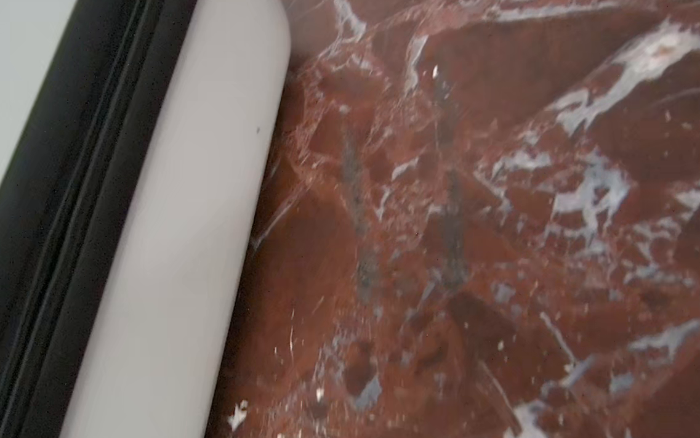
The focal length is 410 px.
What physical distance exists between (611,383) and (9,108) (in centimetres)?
21.5

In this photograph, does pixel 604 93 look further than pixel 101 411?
Yes

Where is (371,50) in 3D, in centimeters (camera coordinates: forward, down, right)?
(25.1, -8.6, 1.0)

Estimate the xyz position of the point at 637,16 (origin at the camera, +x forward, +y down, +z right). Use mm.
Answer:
(193, -74, 115)

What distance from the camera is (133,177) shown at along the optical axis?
14.5cm

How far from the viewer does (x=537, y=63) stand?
8.07 inches

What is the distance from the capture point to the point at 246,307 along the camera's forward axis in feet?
0.755

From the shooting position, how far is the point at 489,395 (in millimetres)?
164

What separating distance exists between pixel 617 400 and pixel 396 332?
8.3 centimetres

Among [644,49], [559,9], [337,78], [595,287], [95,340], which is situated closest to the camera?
[95,340]

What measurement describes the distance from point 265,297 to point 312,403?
0.201 ft

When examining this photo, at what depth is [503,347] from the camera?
0.169 m

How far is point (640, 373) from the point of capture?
14.8cm

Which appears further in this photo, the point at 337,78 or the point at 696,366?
the point at 337,78

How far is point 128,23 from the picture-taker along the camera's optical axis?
0.489 feet

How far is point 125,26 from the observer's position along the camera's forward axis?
14.8cm

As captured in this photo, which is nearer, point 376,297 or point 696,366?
point 696,366

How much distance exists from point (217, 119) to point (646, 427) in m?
0.196

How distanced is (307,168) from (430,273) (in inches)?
3.72

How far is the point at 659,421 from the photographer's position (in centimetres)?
14.2

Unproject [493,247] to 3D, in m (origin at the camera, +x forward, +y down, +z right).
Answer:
(0.184, 0.013, 0.060)

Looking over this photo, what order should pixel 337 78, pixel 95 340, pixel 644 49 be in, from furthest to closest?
pixel 337 78
pixel 644 49
pixel 95 340
